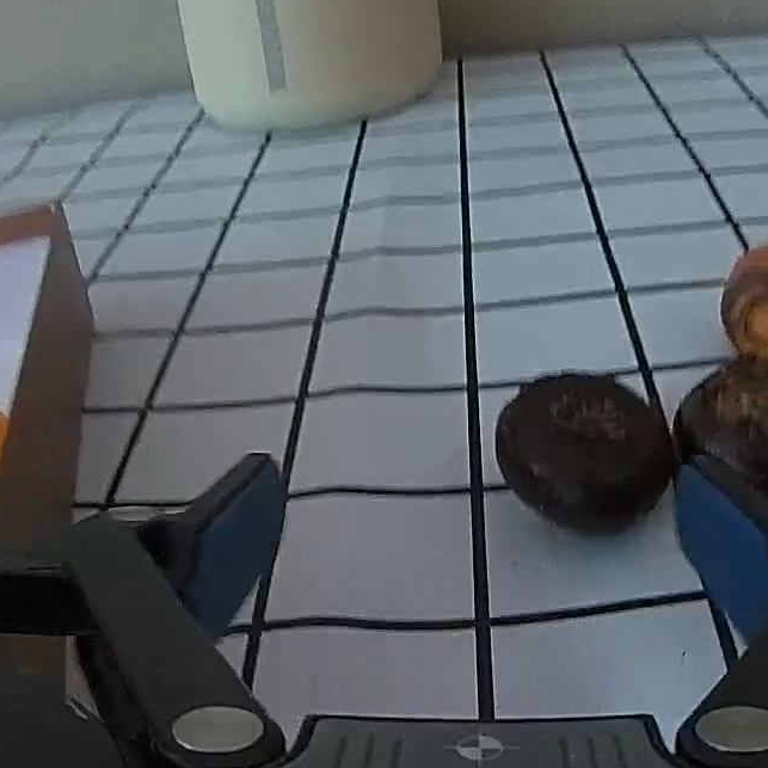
[request] For the dark round fruit located at column 584, row 452, the stationary target, which direction must the cardboard box located at column 53, row 378 be moved horizontally in the image?
[reply] right
[request] Is the width of the dark round fruit located at column 584, row 452 under 0.07 m? Reply YES or NO.
[reply] YES
